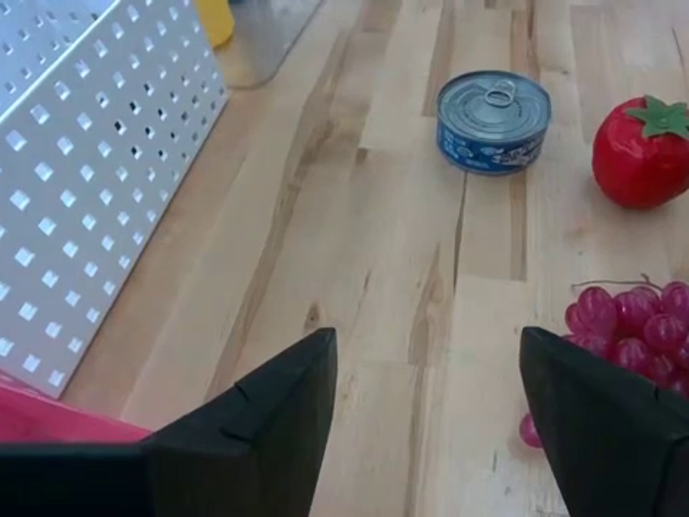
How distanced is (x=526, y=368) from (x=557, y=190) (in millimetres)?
257

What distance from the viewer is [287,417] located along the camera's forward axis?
0.070 metres

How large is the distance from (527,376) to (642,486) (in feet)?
0.127

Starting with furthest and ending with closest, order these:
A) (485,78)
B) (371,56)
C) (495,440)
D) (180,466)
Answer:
(371,56) → (485,78) → (495,440) → (180,466)

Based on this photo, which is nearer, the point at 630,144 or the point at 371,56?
the point at 630,144

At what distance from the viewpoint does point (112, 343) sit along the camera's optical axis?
296 mm

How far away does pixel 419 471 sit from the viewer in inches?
8.94

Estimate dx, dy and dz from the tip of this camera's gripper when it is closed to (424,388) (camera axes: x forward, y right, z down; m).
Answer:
(0.143, 0.023, 0.051)

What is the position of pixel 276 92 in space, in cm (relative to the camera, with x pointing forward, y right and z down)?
(42.9, -6.0, -15.0)

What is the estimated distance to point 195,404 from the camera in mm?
265

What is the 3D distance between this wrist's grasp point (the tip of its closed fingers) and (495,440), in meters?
0.153

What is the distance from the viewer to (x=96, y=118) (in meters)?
0.282

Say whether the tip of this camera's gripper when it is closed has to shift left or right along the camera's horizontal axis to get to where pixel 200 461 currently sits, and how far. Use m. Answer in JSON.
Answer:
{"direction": "left", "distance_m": 0.034}

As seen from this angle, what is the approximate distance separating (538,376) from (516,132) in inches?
10.26

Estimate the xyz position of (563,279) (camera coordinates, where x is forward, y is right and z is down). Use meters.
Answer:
(0.278, 0.137, 0.013)

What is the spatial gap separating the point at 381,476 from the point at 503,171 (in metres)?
0.219

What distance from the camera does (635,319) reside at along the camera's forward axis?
210 mm

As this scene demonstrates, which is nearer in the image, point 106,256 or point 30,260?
point 30,260

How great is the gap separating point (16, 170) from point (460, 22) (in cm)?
40.7

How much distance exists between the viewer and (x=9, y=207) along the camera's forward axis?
0.775 ft

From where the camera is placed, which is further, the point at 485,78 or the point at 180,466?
the point at 485,78

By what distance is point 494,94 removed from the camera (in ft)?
1.111

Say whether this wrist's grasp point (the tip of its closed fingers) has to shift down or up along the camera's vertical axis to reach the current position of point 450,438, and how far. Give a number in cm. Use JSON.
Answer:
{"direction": "down", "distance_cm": 7.3}

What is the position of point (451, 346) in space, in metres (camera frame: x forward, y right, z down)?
(0.263, 0.062, 0.051)

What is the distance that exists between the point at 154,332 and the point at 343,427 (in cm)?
13.4

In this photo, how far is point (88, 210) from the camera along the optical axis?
0.927 feet

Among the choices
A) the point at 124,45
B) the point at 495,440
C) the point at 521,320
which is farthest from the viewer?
the point at 124,45
